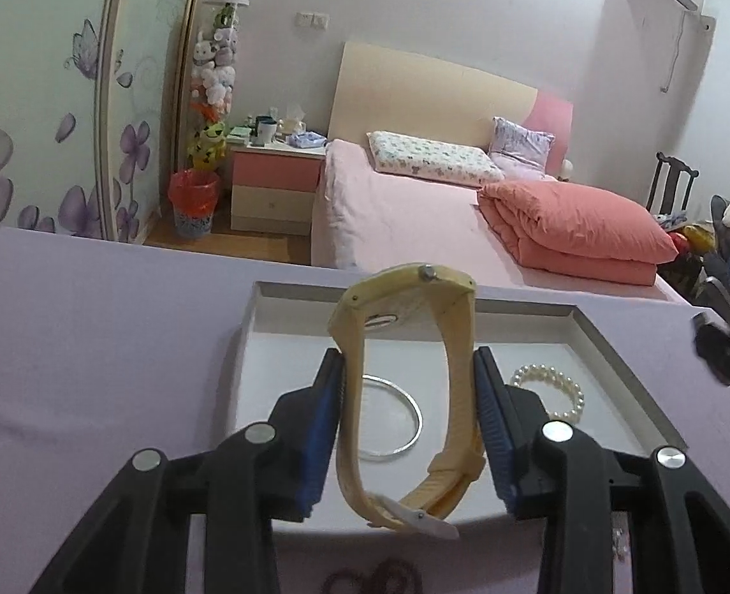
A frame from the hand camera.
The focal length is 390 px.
1. Is pixel <284, 140> located more distant from the camera compared to pixel <336, 536>? (Y/N)
Y.
2. Tell me the distance from the viewpoint to pixel <705, 68>. Round it.
173 centimeters.
3. Tell me: pixel <227, 37> or pixel <405, 590>, which is nearer the camera?
Pixel <405, 590>.
4. Depth to pixel <542, 461>, please. Round it.
7 centimeters.
5. Tell me if pixel <529, 174> is beyond 400 centimeters from the camera. (Y/N)
N.
